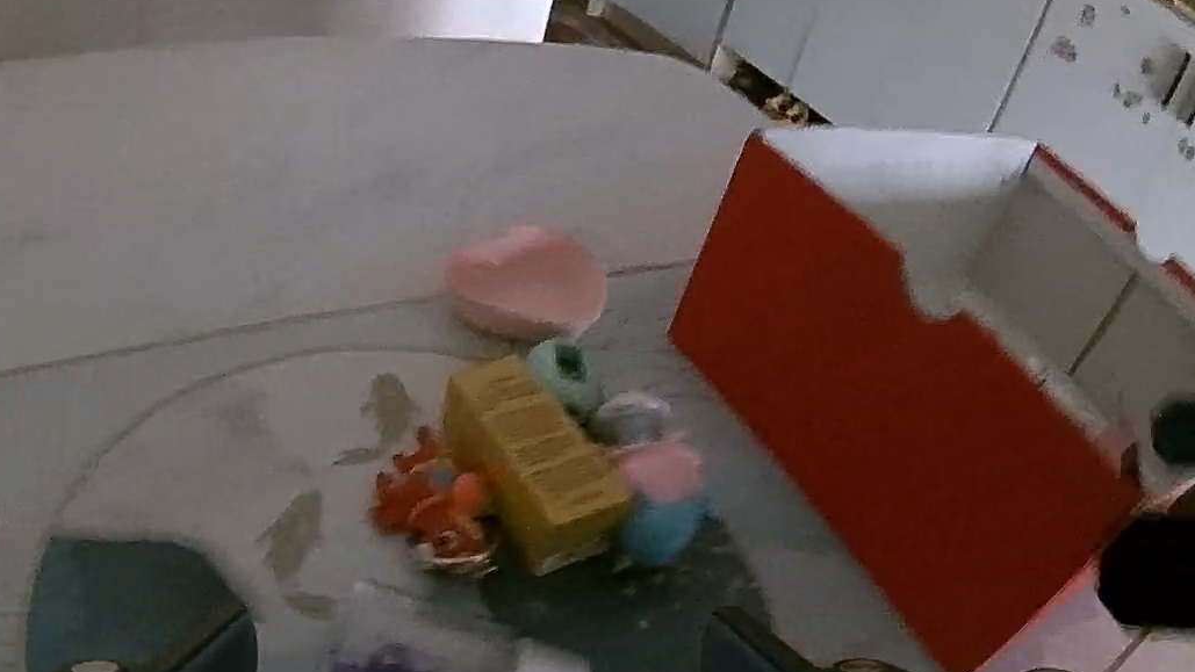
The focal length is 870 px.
What would you say the width of the yellow box @ (562,496) is? Use centimeters. Answer: around 3.5 cm
Tell me the actual length of the yellow box @ (562,496). Use centimeters. Answer: around 7.4 cm
Which is closest to the camera between the yellow box @ (562,496) and the pink bowl @ (531,280)? Answer: the yellow box
